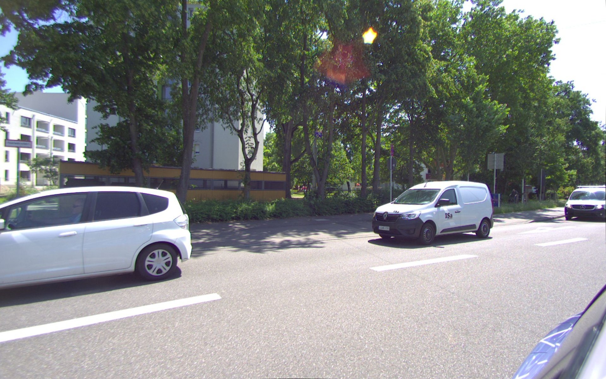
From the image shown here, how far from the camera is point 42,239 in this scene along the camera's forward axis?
4.31m

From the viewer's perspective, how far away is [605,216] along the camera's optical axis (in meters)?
16.3

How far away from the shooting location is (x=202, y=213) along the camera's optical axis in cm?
1210

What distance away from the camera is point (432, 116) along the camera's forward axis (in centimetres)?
2294

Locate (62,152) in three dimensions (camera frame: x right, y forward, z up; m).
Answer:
(-45.22, 60.05, 6.14)

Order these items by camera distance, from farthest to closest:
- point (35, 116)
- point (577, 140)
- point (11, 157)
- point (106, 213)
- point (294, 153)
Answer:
point (35, 116)
point (11, 157)
point (577, 140)
point (294, 153)
point (106, 213)

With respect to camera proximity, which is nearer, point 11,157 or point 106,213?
point 106,213

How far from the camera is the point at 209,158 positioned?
124 ft

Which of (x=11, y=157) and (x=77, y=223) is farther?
(x=11, y=157)

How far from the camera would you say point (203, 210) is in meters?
12.1

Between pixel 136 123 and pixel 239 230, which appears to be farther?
pixel 136 123

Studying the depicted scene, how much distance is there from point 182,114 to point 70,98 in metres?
4.01

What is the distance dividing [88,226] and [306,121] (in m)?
14.0

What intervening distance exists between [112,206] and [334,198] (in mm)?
14071

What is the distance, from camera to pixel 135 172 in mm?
11734

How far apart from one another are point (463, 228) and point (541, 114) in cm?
2608

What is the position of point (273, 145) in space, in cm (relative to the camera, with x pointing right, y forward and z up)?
(-567, 6959, 862)

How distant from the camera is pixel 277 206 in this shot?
47.3 ft

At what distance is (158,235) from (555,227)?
587 inches

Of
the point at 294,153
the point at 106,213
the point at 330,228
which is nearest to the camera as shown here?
the point at 106,213

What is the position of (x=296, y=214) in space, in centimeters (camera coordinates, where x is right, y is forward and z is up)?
(-10, 1497, -131)

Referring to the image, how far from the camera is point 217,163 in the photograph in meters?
37.9

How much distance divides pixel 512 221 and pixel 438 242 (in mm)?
8793
